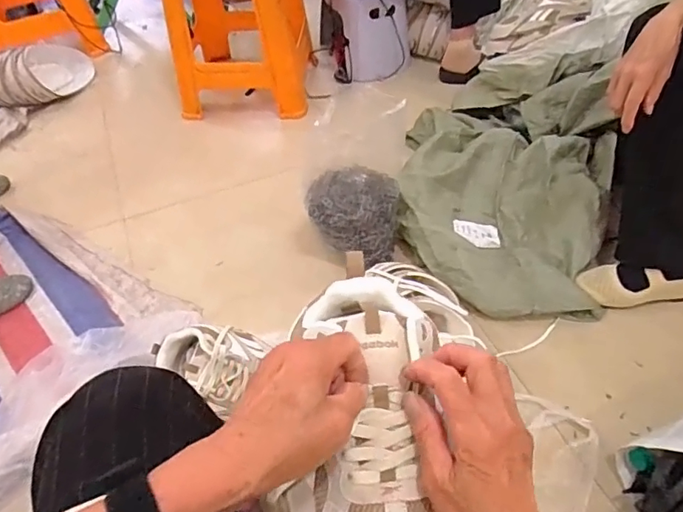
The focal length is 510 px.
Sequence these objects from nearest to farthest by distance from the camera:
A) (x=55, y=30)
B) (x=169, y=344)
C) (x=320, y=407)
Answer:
(x=320, y=407) < (x=169, y=344) < (x=55, y=30)

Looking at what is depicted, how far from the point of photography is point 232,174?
1326mm

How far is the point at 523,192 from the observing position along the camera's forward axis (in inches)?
45.33

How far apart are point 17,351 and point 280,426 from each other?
934 millimetres

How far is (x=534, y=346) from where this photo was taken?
3.198 ft

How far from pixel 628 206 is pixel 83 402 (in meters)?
1.008

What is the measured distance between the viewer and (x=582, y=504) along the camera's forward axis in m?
0.752

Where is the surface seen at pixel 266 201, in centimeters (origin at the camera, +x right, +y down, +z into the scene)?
(-18.0, -13.0, 123.8)

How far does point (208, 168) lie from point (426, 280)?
70.2 centimetres

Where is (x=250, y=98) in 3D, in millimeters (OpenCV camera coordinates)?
(-280, -488, 1596)

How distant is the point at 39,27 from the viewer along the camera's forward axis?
1914mm

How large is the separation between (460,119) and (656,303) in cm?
63.1

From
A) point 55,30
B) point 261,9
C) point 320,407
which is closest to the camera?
point 320,407

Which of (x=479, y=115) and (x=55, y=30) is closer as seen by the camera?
(x=479, y=115)

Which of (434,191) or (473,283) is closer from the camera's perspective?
(473,283)

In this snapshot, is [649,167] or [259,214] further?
[259,214]

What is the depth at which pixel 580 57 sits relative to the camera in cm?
127.0

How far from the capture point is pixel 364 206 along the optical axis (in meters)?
1.024

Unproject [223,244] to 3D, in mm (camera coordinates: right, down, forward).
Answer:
(-268, -26, 1175)

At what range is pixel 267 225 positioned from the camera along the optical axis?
3.905 feet

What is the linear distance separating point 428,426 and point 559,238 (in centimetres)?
86.7

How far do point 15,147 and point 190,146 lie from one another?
56.8cm

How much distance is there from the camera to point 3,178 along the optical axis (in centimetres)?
140.9
